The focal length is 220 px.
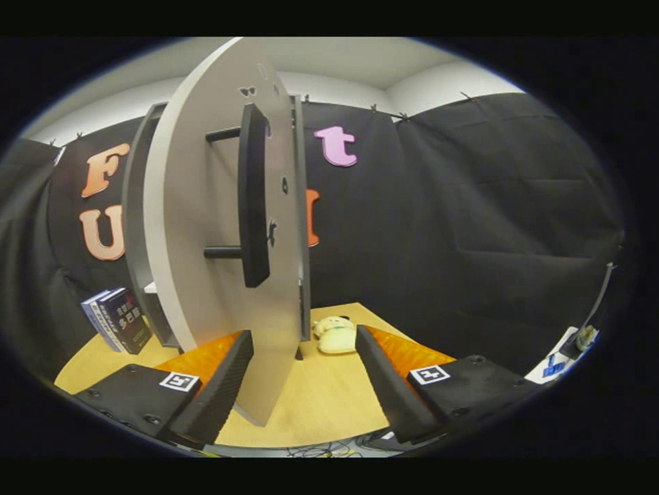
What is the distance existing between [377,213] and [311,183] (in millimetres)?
368

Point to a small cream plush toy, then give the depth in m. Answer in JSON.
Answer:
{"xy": [336, 335], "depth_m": 0.650}

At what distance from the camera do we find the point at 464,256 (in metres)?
0.94

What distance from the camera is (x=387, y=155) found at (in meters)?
1.11

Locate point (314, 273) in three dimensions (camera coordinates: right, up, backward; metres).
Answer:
(-0.065, -0.137, -1.009)

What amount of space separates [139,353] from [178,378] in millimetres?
772

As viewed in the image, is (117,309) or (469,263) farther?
(469,263)

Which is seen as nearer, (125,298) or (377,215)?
(125,298)

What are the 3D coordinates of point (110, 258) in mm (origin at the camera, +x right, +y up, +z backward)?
(-962, -41, -637)

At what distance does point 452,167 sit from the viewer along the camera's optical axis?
3.175ft

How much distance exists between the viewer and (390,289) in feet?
3.74

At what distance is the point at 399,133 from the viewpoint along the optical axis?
1171mm

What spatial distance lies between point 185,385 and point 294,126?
1.803 feet

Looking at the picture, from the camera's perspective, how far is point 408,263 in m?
1.17

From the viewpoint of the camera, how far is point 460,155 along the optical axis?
91.3cm

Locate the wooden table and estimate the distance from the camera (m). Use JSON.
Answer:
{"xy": [329, 399], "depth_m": 0.431}

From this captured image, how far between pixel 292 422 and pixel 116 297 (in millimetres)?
634

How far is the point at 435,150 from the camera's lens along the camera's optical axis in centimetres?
102.9

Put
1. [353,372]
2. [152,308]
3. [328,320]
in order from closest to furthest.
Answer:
[152,308] → [353,372] → [328,320]

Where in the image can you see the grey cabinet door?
(198, 227)
